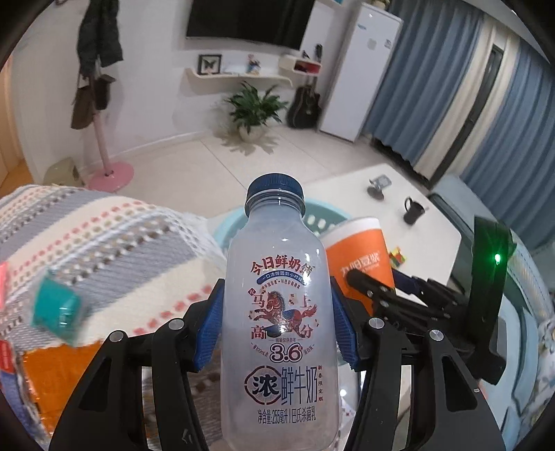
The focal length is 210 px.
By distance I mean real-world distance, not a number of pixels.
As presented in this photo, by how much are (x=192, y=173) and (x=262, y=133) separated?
763 mm

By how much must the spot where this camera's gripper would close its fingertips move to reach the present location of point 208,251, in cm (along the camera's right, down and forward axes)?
(-6.0, -1.5, 4.9)

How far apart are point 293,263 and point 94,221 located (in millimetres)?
193

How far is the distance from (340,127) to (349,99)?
1.190 feet

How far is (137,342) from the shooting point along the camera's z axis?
0.065 meters

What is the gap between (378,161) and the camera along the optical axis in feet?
7.053

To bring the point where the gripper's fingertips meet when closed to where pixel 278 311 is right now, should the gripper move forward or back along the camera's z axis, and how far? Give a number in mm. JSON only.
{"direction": "back", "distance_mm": 44}

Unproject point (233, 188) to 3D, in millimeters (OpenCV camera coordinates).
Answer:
(-277, -257, 1312)

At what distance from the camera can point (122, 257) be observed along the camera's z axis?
141mm

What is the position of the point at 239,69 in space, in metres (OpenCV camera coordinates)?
(-0.307, -1.308, 1.372)

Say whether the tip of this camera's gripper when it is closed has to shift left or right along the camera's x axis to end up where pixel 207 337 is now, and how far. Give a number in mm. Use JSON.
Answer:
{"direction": "left", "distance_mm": 29}

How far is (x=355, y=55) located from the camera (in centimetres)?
147.9

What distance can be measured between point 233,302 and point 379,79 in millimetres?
2413

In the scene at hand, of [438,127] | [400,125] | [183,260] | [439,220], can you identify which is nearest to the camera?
[183,260]

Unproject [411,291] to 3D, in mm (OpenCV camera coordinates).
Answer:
(142, 66, 188)

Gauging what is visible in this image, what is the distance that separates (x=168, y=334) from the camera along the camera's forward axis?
0.222 feet

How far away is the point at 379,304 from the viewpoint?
131 mm

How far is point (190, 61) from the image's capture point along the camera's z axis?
1.086 meters

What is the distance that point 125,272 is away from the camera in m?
0.135

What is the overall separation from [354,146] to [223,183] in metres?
1.668

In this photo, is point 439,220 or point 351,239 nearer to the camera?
point 351,239

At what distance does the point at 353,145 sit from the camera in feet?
7.411

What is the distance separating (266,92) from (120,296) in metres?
1.842

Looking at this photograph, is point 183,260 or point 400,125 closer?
point 183,260

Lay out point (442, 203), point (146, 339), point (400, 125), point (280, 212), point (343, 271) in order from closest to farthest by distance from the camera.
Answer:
1. point (146, 339)
2. point (280, 212)
3. point (343, 271)
4. point (442, 203)
5. point (400, 125)

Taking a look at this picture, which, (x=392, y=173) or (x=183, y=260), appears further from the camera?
(x=392, y=173)

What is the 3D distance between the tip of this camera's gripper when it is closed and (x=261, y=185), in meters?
0.065
